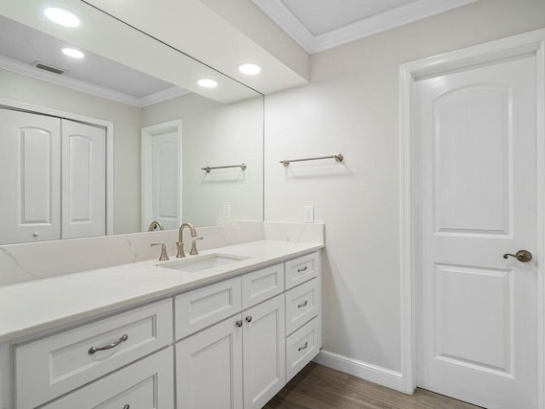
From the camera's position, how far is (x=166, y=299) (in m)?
1.14

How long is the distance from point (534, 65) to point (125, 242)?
2.38 metres

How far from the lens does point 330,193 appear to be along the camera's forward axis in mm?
2179

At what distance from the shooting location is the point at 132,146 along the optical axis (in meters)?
1.66

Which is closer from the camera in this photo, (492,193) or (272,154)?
(492,193)

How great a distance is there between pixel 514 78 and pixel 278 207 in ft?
5.56

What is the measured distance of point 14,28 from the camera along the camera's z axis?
1.27 meters

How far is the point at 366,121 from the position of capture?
6.65 feet

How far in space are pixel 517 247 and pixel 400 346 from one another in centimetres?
90

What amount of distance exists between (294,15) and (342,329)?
217cm

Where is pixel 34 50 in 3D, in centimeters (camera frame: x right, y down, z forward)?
(-102, -66, 130)

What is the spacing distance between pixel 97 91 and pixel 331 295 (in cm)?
192

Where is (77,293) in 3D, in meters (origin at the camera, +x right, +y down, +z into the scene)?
(-0.69, 0.32, 1.08)

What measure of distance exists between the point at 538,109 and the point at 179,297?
6.56 feet

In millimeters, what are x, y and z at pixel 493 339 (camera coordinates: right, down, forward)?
(1279, 780, 1702)

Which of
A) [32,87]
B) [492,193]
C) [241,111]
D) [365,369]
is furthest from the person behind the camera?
[241,111]

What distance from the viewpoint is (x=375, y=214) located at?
1.99 meters

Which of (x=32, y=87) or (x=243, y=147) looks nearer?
(x=32, y=87)

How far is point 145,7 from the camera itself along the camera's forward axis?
1.42 meters

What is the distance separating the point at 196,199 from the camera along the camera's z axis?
204cm

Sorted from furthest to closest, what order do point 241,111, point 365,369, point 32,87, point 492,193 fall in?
point 241,111
point 365,369
point 492,193
point 32,87

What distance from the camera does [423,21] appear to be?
1.83 m
